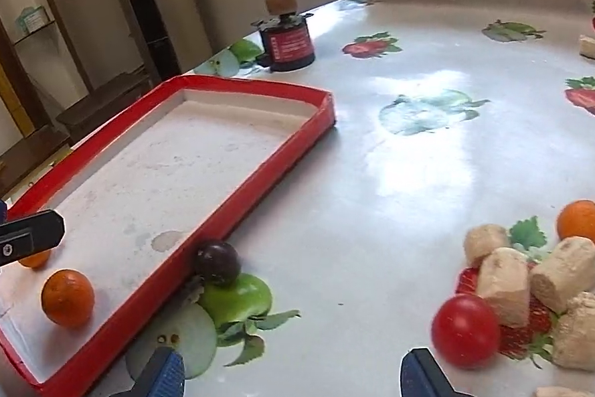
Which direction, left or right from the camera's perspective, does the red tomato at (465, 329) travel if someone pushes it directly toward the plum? left
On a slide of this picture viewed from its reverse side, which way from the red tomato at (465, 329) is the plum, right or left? right
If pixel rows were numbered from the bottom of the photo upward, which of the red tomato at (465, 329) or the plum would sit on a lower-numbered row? the red tomato
